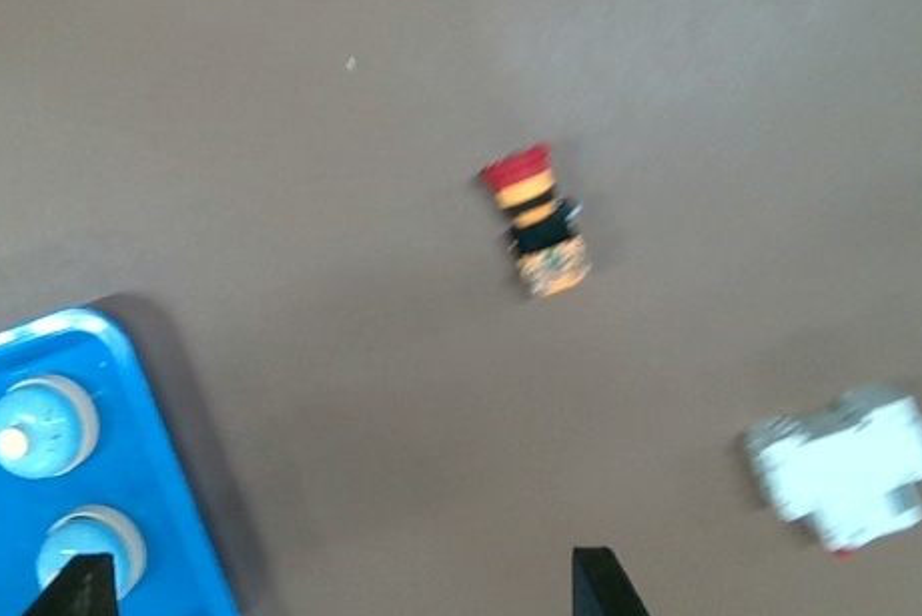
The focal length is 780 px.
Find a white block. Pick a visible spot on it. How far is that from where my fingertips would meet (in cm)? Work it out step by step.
Where the fingertips would meet: pixel (344, 564), depth ≈ 16.4 cm
White block: pixel (844, 468), depth ≈ 40.3 cm
Ahead = object depth − fingertip depth = 40.3 − 16.4 = 23.9 cm
Right of the fingertips ≈ 24.6 cm
Down from the fingertips ≈ 3.8 cm
Total distance = √(ahead² + right² + down²) = √(23.9² + 24.6² + 3.8²) = 34.5 cm
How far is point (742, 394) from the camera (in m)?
0.439
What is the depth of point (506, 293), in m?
0.450
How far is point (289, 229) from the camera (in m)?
0.463
